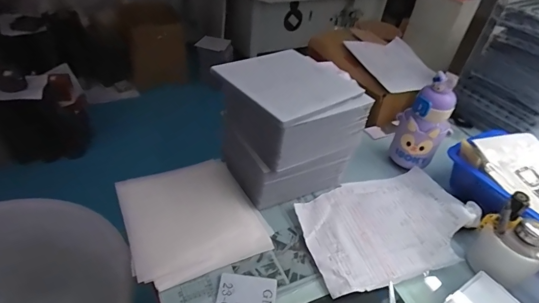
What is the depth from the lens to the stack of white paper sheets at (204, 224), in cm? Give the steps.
Edge pixels: (131, 263), (272, 230)
Actual size across the line of sight ≈ 23.9 cm
Size in pixels = √((272 - 131)² + (263 - 230)²) = 145 px
Focal length ≈ 340 px
Depth = focal length · actual size / size in pixels = 340 · 23.9 / 145 = 56.0 cm
